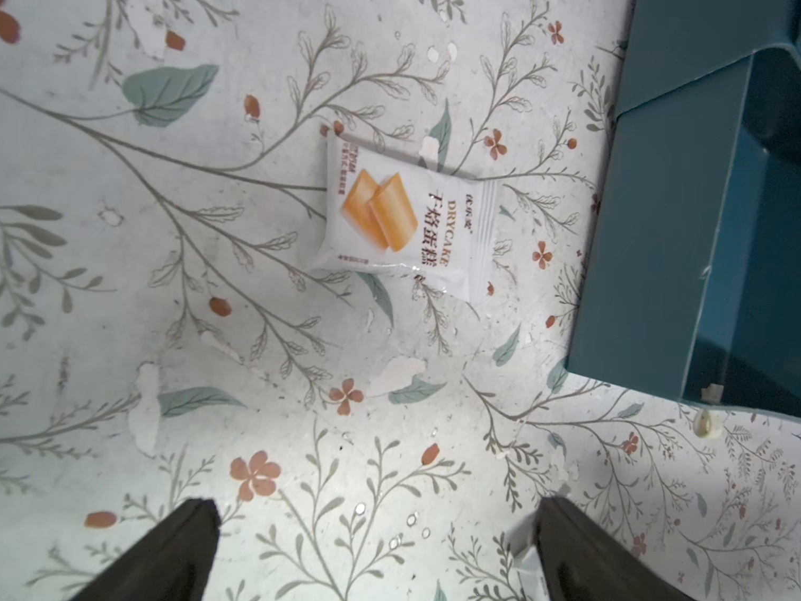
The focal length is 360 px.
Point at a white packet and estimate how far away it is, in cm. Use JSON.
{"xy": [408, 217], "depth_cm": 14.4}
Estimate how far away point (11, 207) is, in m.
0.11
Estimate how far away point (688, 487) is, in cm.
27.2
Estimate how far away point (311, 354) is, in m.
0.15
